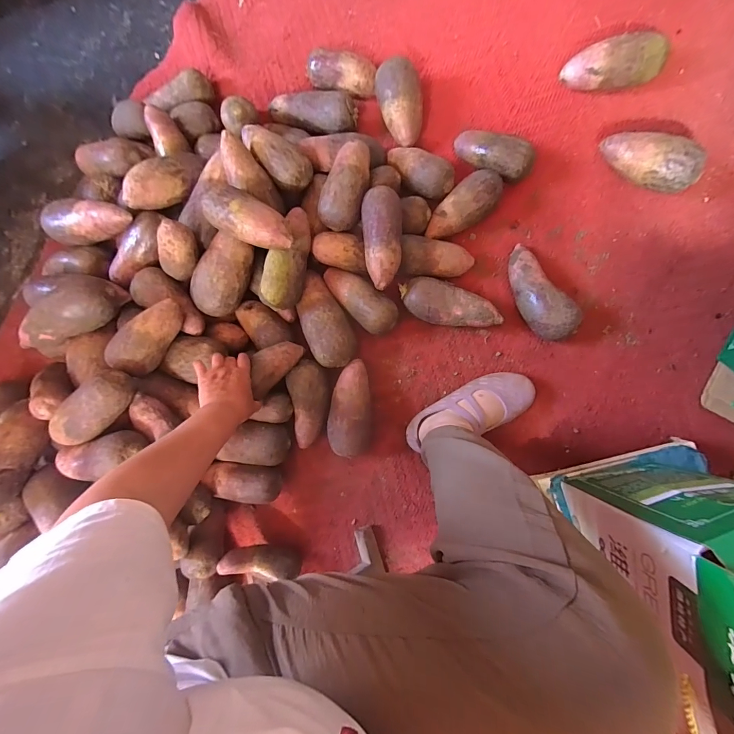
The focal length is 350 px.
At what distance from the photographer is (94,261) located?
647 millimetres

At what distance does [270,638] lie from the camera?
300 mm

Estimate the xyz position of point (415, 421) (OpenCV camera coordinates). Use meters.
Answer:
(0.084, 0.095, 0.619)

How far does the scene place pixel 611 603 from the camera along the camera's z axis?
0.228 metres

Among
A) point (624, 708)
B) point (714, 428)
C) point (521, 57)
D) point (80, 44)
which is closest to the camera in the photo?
point (624, 708)

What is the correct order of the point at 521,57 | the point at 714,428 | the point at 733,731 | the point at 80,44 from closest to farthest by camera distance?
the point at 733,731
the point at 714,428
the point at 521,57
the point at 80,44

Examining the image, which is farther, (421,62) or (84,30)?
(84,30)

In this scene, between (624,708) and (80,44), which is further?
(80,44)

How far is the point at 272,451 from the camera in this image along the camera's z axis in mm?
632

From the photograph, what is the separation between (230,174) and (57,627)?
0.608 meters

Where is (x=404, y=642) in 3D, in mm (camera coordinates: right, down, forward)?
(28, 202, 259)

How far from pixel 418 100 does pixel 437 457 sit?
62.9cm

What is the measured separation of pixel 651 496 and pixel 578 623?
10.08 inches

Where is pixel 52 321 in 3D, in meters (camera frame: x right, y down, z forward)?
(-0.486, -0.070, 0.545)

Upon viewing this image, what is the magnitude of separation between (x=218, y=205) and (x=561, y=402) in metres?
0.666

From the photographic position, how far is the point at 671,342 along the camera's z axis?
625mm

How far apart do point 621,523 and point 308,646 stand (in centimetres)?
35.5

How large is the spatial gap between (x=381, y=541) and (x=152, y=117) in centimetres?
87.5

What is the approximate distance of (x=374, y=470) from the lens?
676mm

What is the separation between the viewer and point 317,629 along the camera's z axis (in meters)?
0.294

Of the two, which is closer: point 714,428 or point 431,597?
point 431,597

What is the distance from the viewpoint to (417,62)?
0.700m

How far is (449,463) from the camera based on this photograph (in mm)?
431
